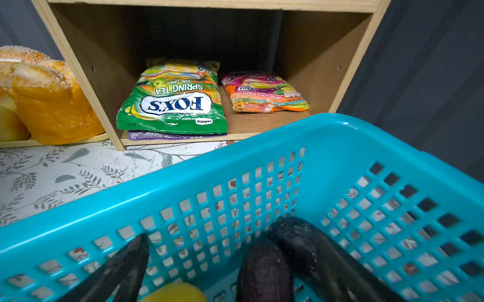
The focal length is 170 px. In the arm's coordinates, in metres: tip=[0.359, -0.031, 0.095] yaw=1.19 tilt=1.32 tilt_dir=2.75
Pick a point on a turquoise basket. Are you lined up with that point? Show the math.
Turquoise basket: pixel (327, 146)
Where the gripper would land, going straight down: (226, 283)
Error right in the image ~ 0.078 m
Error up in the image ~ 0.067 m
Image right, in the arm's axes = (cos(yaw), sin(yaw)) = (cos(1.19), sin(1.19)) = (0.372, 0.928)
Image up, in the arm's axes = (-sin(yaw), cos(yaw)) = (-0.928, 0.372)
Move = error right * image right + error up * image up = 0.078 * (0.372, 0.928) + 0.067 * (-0.928, 0.372) = (-0.033, 0.097) m
Goal = tip + move = (0.359, -0.031) + (-0.033, 0.097) = (0.326, 0.066) m
Length of the move = sqrt((-0.033)**2 + 0.097**2) = 0.102 m
Lined up (within 0.02 m)? 0.102 >= 0.02, so no
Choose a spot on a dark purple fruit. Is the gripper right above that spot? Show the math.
Dark purple fruit: pixel (264, 272)
Where the gripper would land, going straight down: (226, 283)
Error right in the image ~ 0.023 m
Error up in the image ~ -0.005 m (measured in the arm's xy plane; from this camera angle, the point appears above the landing spot)
Image right, in the arm's axes = (cos(yaw), sin(yaw)) = (cos(1.19), sin(1.19)) = (0.372, 0.928)
Image up, in the arm's axes = (-sin(yaw), cos(yaw)) = (-0.928, 0.372)
Move = error right * image right + error up * image up = 0.023 * (0.372, 0.928) + (-0.005) * (-0.928, 0.372) = (0.013, 0.019) m
Goal = tip + move = (0.359, -0.031) + (0.013, 0.019) = (0.372, -0.012) m
Length of the move = sqrt(0.013**2 + 0.019**2) = 0.023 m
Lined up (within 0.02 m)? 0.023 >= 0.02, so no
